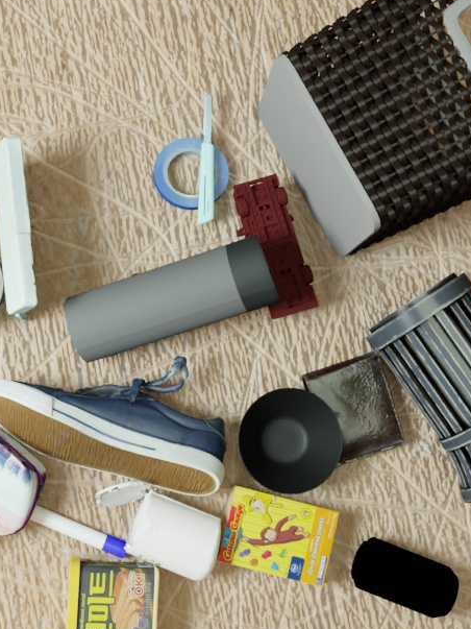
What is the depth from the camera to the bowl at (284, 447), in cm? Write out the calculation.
Edges: (290, 388), (290, 494)
Physical size across the view ≈ 12.7 cm
Size in the image = 494 - 388 = 106 px
Focal length ≈ 960 px
Distance = focal length × physical size / size in the image = 960 × 12.7 / 106 = 115.0 cm
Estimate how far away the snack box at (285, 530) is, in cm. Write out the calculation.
Edges: (225, 523), (331, 548)
Physical size across the view ≈ 13.0 cm
Size in the image = √((331 - 225)² + (548 - 523)²) = 109 px
Distance = focal length × physical size / size in the image = 960 × 13.0 / 109 = 114.5 cm
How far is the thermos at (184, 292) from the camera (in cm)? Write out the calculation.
Edges: (68, 334), (269, 268)
Physical size across the view ≈ 24.6 cm
Size in the image = √((269 - 68)² + (334 - 268)²) = 212 px
Distance = focal length × physical size / size in the image = 960 × 24.6 / 212 = 111.4 cm
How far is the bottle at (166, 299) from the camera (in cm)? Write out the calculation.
Edges: (137, 303), (199, 303)
Physical size across the view ≈ 7.6 cm
Size in the image = 199 - 137 = 62 px
Distance = focal length × physical size / size in the image = 960 × 7.6 / 62 = 117.7 cm
